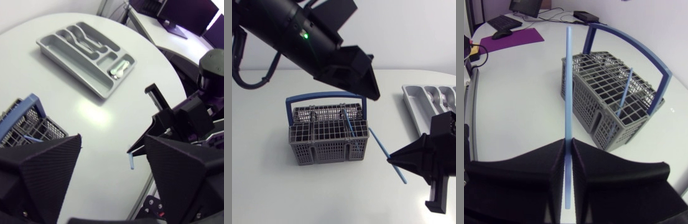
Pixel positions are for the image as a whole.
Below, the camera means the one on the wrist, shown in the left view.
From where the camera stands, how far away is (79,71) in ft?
1.670

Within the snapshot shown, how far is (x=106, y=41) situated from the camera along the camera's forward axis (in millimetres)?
603

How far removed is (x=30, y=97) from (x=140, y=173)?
38.5 centimetres

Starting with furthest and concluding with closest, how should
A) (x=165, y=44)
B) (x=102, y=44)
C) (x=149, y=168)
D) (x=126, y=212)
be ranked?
(x=165, y=44)
(x=102, y=44)
(x=149, y=168)
(x=126, y=212)

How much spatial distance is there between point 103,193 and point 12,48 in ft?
2.085

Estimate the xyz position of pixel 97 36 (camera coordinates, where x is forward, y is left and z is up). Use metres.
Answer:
(0.604, 0.071, 0.361)

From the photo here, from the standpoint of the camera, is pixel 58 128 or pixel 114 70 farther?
pixel 114 70

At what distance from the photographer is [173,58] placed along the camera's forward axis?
193.5cm

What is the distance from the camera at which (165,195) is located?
69 millimetres

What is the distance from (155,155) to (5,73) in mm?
541

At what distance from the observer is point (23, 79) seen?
410mm

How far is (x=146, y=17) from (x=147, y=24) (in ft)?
0.495

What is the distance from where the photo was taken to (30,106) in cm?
18.5

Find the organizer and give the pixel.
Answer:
(87, 53)

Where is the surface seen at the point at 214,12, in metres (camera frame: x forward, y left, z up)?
(0.856, -1.042, 0.966)

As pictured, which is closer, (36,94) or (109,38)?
(36,94)

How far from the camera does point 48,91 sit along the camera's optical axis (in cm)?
42.9

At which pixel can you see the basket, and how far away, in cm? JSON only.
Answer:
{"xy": [21, 124], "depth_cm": 24.6}

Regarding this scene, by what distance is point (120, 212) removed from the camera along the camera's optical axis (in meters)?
0.341
